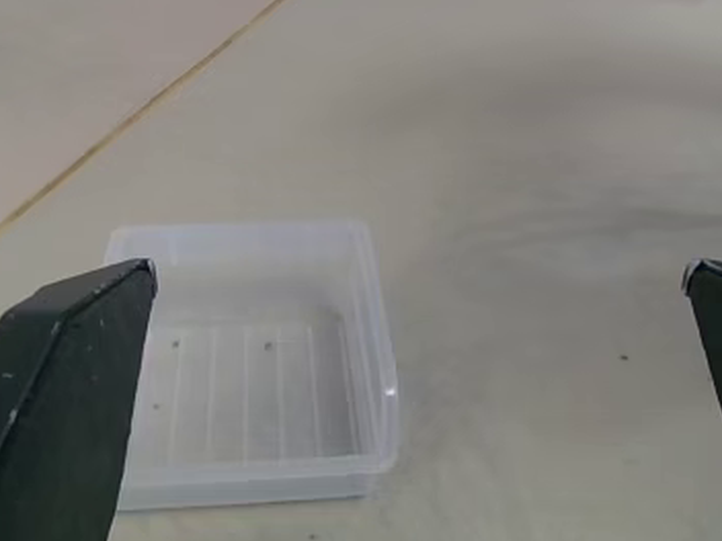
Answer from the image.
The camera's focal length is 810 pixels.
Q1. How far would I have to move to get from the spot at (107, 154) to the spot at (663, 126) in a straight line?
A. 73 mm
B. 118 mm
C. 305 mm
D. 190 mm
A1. C.

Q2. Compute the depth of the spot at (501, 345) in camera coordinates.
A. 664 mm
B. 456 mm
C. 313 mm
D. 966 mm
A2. C.

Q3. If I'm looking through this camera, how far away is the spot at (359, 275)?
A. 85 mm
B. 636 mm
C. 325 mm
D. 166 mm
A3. C.

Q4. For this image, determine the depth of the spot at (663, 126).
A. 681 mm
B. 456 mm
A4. B.

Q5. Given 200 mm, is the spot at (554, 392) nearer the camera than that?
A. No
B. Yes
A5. A.

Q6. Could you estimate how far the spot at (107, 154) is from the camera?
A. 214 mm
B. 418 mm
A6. B.

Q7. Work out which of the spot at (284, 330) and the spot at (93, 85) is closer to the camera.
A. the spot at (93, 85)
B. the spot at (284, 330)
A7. B.

